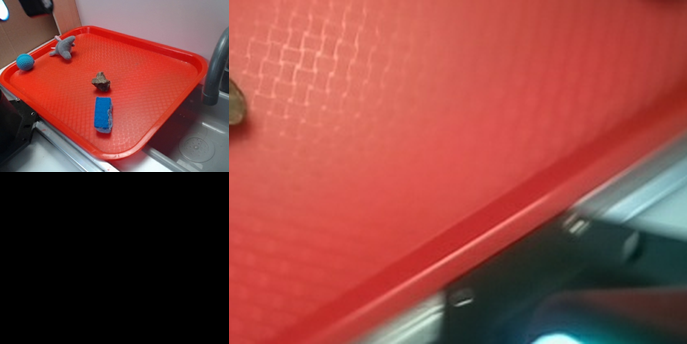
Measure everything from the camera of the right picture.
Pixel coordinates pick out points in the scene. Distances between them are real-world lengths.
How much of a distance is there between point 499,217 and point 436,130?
0.05 meters

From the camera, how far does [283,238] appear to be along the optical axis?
0.25 m

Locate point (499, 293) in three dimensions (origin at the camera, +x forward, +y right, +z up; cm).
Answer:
(25.0, 1.9, -5.4)

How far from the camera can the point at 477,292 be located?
0.25 metres

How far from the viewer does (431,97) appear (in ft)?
0.85

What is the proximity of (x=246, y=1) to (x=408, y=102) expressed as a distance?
0.309 ft

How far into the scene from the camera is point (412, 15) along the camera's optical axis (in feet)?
0.86

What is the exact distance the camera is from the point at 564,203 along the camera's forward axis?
10.16 inches

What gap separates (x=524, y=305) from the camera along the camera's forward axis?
0.25 metres

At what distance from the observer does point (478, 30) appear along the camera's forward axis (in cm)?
26.6

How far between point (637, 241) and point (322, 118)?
0.503 ft

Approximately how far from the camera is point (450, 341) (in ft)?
0.81

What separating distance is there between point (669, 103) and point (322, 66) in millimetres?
164

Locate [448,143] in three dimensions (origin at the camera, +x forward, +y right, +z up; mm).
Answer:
(261, -4, 14)

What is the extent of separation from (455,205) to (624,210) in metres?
0.08

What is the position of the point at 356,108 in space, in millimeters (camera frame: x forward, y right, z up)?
(255, -47, 30)

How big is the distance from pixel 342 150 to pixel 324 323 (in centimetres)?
8.1

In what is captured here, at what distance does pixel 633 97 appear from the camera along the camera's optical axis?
275 mm
